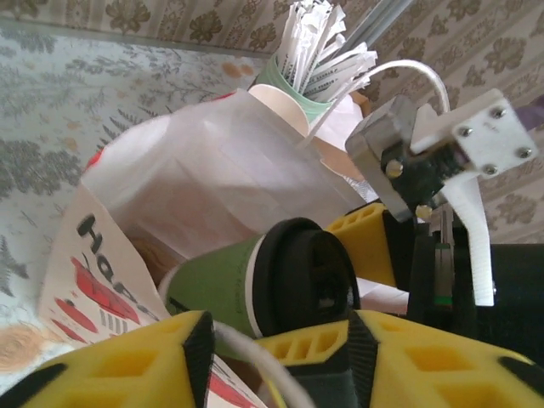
If fog creeps into the image from the bottom edge, which of the takeout coffee or the cream cup is swallowed first?
the takeout coffee

Taking image rows numbered from the bottom, is the row of the takeout coffee minus the row of the cream cup positive or negative?
negative

